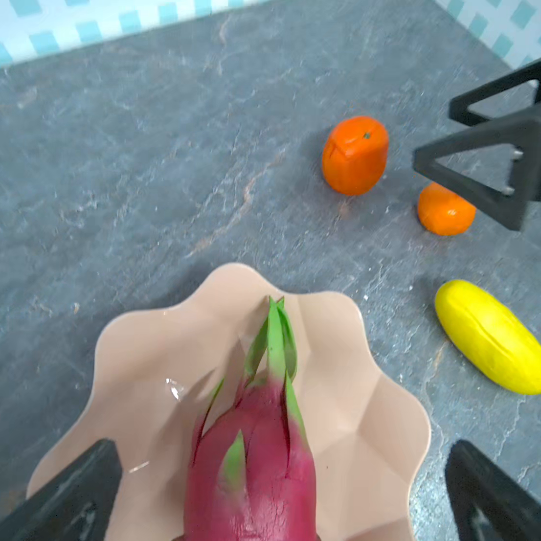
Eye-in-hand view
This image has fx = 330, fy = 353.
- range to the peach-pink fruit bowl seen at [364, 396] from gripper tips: 19cm
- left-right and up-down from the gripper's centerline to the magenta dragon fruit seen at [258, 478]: Left by 1cm; down by 10cm
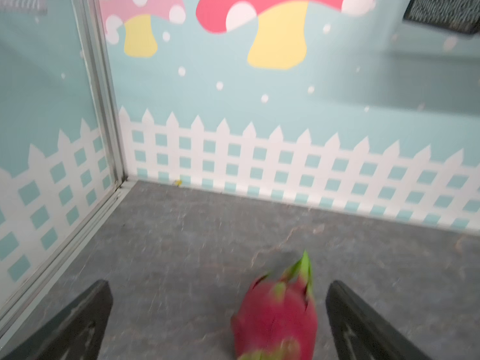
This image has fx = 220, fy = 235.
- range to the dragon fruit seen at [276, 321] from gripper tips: 16cm
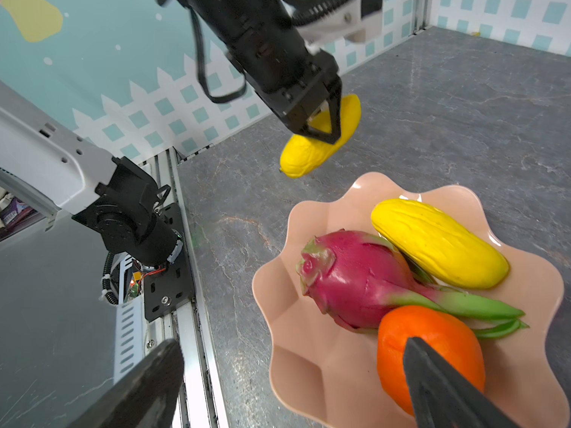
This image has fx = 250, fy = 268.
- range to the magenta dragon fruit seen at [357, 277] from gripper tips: 13cm
